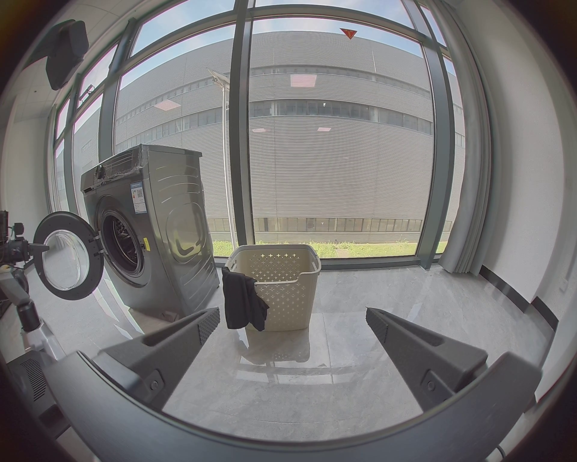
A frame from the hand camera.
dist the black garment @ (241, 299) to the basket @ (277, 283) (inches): 6.1
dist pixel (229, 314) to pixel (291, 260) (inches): 15.5
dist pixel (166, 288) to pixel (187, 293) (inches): 4.4
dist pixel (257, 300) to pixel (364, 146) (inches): 42.5
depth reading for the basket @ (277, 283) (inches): 21.6
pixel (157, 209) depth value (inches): 18.4
